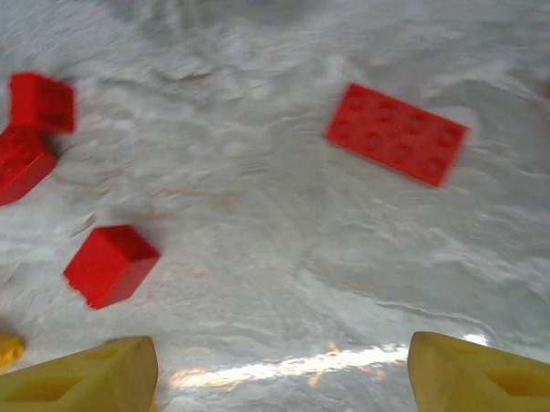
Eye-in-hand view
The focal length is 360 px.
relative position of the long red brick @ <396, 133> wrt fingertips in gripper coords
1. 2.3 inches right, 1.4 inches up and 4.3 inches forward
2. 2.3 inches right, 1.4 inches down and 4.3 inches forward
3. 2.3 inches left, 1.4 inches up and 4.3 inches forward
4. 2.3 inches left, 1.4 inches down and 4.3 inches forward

1.

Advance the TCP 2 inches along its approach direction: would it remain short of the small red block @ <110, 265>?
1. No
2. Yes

2.

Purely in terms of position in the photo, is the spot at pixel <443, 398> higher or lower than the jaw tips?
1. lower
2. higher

1.

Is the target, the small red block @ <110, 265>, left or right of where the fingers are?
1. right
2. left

2.

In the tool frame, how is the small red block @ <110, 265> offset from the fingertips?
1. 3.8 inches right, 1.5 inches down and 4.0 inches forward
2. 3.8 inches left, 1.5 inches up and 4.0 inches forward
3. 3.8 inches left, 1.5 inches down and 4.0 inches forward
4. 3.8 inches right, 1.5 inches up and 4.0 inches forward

3.

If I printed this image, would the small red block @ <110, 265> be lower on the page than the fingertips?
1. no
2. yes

1.

